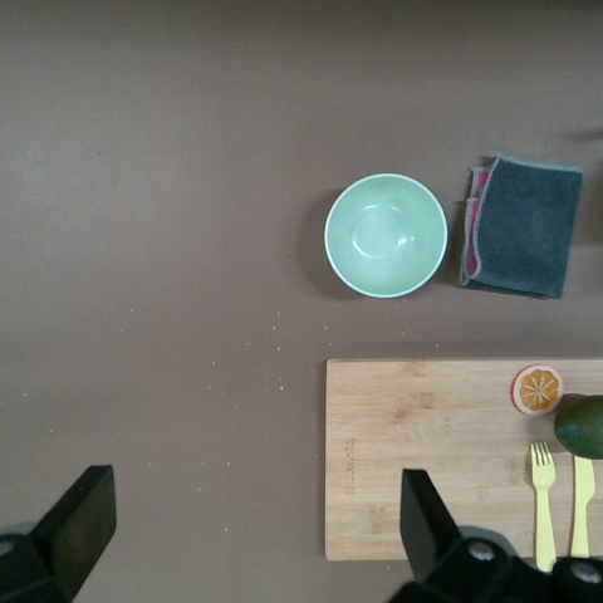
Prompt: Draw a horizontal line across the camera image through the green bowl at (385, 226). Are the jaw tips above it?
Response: No.

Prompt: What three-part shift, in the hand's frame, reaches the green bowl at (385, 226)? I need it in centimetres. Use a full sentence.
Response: I'd say 10.9 cm to the right, 9.9 cm up and 35.8 cm forward.

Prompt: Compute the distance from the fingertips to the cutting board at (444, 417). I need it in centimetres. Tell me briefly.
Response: 42.0 cm, roughly.

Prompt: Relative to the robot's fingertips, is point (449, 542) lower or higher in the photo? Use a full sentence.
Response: Point (449, 542) is lower in the photo.

